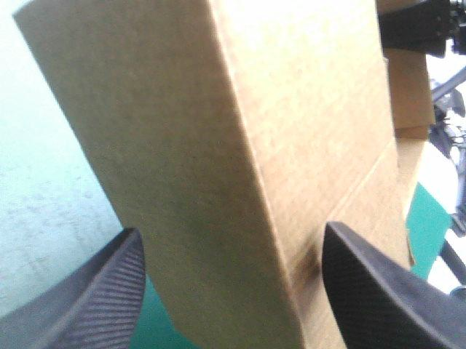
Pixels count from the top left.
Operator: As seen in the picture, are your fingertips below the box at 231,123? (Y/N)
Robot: Y.
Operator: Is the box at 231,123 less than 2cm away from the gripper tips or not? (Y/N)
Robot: N.
